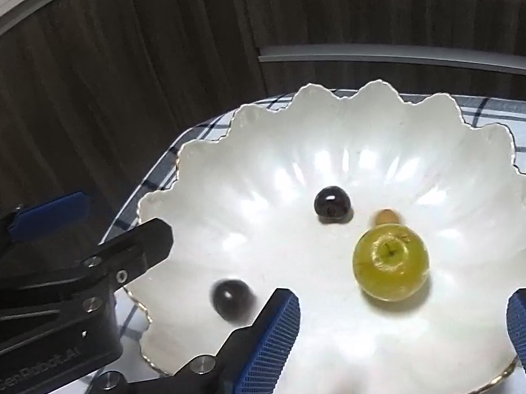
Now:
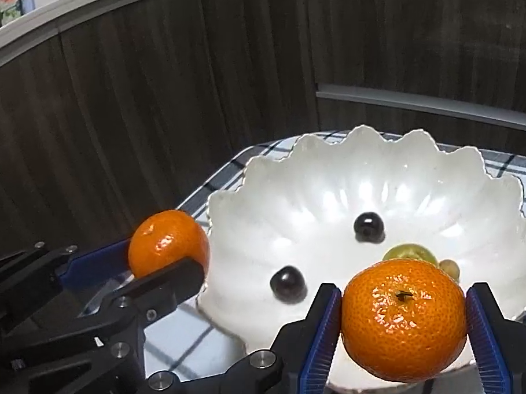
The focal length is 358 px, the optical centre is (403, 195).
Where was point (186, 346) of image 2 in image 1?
hidden
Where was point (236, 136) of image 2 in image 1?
[182, 117]
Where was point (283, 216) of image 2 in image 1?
[231, 208]
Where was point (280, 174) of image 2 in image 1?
[220, 158]
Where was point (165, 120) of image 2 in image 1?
[106, 116]
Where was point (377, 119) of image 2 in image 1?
[327, 76]
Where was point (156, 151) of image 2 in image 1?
[101, 151]
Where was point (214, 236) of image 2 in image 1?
hidden
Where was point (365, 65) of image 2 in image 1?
[308, 21]
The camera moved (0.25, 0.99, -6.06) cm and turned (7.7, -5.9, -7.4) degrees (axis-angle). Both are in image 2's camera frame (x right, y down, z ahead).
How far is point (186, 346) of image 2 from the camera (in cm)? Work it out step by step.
In image 1: hidden, so can't triangulate
Estimated depth ~ 24.2 cm
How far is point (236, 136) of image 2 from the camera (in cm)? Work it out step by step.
In image 1: (182, 117)
Lens distortion: too large to triangulate
Estimated depth ~ 106.2 cm
